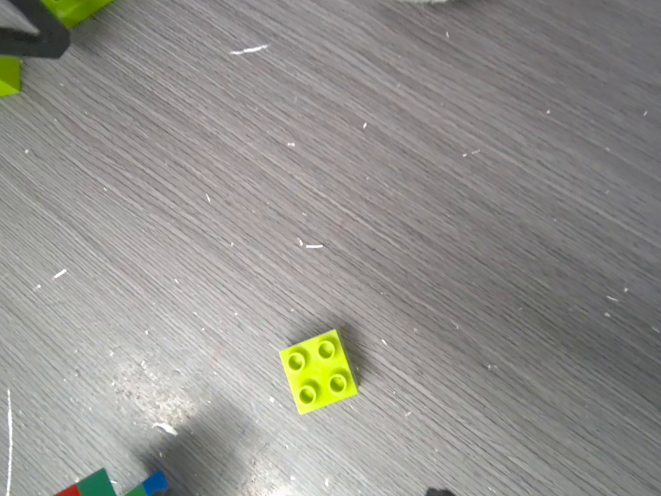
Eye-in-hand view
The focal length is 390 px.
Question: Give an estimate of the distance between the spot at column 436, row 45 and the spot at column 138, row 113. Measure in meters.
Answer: 0.183 meters.

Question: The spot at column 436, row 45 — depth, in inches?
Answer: 9.1 inches.

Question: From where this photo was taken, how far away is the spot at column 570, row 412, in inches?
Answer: 7.6 inches.

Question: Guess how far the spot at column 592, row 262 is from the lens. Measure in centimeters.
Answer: 20.3 centimeters.

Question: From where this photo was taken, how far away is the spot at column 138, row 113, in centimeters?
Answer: 25.1 centimeters.

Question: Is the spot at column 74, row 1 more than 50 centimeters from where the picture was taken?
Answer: No.

